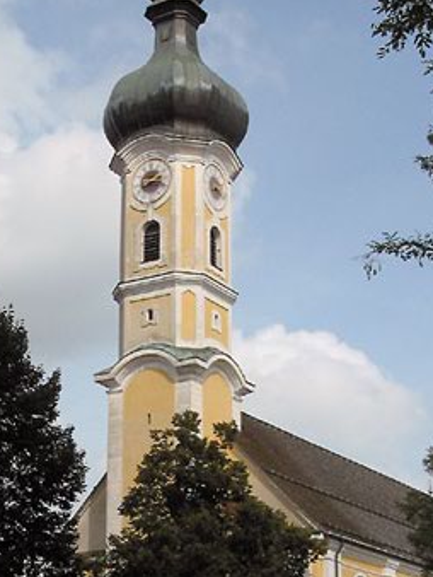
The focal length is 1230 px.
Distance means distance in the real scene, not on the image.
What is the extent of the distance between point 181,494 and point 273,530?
3.00m

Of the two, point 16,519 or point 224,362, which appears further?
point 224,362

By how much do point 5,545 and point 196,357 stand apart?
2125cm

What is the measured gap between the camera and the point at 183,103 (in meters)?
50.0

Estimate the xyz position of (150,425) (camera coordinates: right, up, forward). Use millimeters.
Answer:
(-2531, -5294, 47063)

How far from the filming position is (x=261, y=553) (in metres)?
35.8

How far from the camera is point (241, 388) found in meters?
48.9

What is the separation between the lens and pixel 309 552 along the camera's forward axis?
122 ft

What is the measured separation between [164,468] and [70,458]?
10200 millimetres

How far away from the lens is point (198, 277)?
159ft

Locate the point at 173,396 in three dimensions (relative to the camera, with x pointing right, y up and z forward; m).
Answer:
(-1.66, -4.15, 46.79)

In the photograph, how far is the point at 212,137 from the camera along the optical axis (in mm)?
50558

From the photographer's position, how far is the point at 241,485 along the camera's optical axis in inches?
1471

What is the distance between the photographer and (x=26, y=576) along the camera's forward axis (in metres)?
26.5

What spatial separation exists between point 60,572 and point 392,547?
28.4 meters

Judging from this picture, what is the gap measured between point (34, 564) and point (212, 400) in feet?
70.0

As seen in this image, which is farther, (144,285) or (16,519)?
(144,285)

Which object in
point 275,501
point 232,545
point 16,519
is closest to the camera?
point 16,519

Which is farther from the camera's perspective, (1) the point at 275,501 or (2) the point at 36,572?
(1) the point at 275,501

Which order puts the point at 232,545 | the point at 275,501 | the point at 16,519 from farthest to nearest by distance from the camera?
the point at 275,501 → the point at 232,545 → the point at 16,519

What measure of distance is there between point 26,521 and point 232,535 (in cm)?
1066

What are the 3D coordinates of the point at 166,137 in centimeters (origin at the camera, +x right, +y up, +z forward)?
(-204, 610, 4979)

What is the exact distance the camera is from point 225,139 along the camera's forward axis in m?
51.5
